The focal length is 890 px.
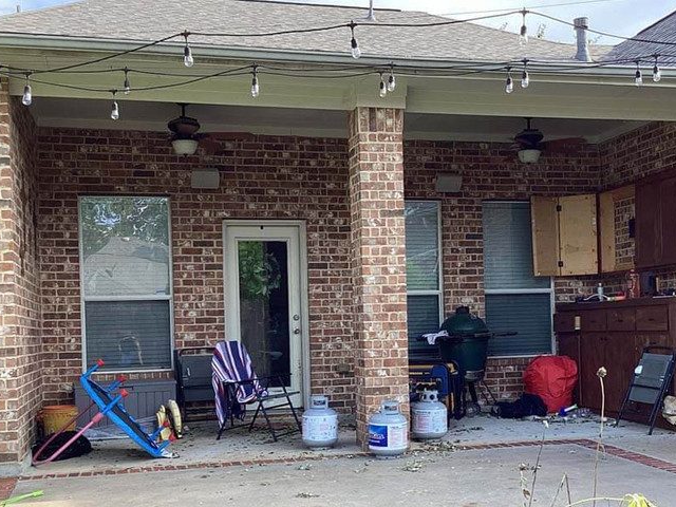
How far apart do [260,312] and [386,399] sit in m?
2.37

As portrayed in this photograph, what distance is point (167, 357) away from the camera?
8.38 m

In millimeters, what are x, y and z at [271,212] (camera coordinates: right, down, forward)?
(-639, -396, 8679)

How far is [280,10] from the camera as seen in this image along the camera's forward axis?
8.93 meters

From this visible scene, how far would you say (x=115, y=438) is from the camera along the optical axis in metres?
7.79

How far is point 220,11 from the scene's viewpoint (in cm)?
855

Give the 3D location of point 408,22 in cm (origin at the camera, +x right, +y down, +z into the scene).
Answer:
(69, -225, 863)

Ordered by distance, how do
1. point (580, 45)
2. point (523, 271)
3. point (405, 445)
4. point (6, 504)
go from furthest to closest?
point (523, 271)
point (580, 45)
point (405, 445)
point (6, 504)

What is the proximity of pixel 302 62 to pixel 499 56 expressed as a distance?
1.88 meters

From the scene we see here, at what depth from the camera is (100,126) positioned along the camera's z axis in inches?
328

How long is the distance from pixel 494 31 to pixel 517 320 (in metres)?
2.97

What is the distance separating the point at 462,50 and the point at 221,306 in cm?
326

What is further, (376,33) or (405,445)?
(376,33)

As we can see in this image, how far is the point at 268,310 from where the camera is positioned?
8.74m

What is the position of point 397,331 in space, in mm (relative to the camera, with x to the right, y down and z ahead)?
(455, 591, 6731)

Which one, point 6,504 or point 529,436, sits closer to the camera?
point 6,504

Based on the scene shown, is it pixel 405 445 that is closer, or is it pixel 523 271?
pixel 405 445

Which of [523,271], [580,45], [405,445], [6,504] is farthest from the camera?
[523,271]

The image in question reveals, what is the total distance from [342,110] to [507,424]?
320cm

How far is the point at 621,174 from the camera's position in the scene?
894 centimetres

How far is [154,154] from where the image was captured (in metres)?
8.45

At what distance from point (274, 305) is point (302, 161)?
4.76ft

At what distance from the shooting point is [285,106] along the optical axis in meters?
6.92
